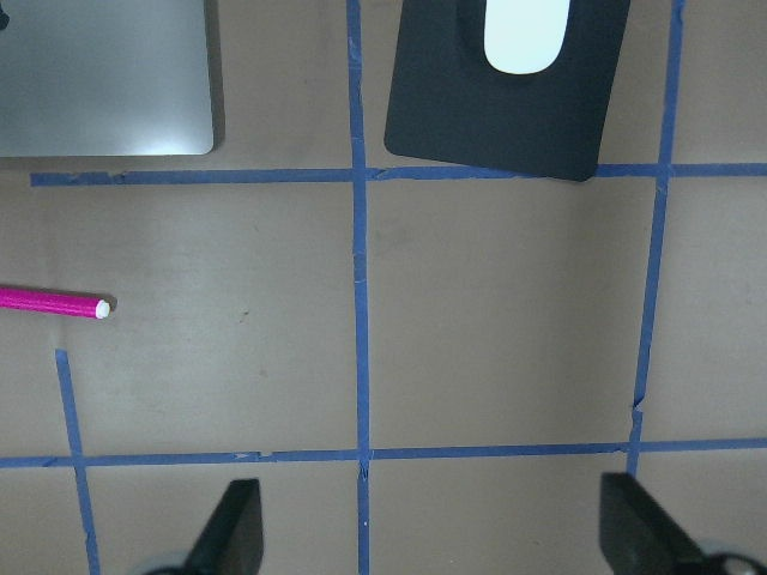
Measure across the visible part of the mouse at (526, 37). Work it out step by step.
True size ≈ 5.7 cm
Edges: (483, 37), (563, 37)
Apparent size = 563 - 483 = 80 px
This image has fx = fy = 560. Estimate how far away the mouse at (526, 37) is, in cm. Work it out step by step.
Depth = focal length · true size / apparent size = 560 · 5.7 / 80 = 39.9 cm
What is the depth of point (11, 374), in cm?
46.2
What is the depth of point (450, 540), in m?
0.510
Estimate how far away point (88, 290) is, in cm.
44.8
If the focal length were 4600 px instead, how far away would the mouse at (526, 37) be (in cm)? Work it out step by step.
Depth = focal length · true size / apparent size = 4600 · 5.7 / 80 = 327.8 cm
